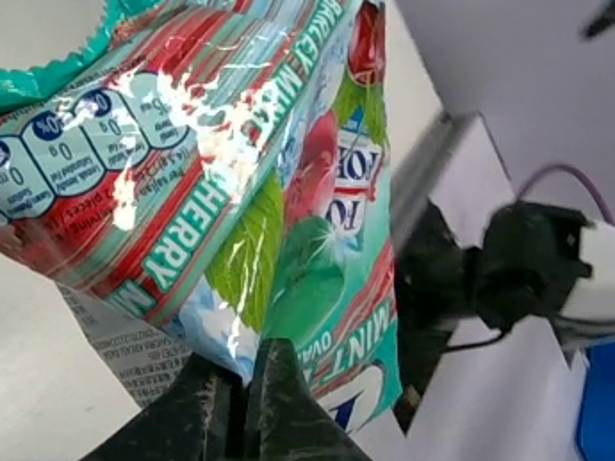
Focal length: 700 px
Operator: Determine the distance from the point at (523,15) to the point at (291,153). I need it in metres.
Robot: 0.681
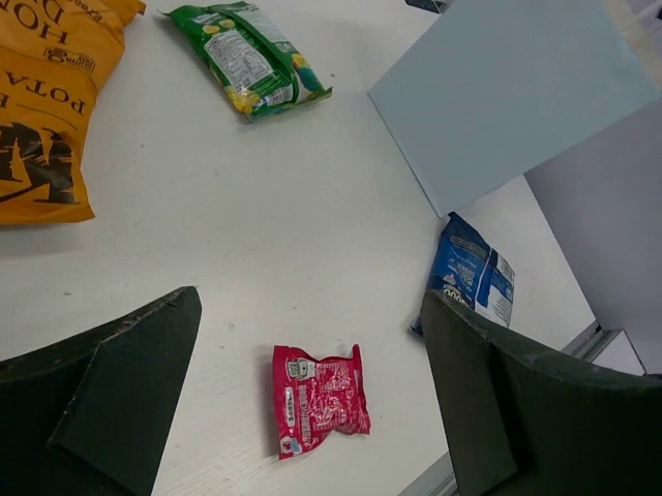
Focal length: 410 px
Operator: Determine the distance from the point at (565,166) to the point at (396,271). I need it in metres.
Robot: 0.490
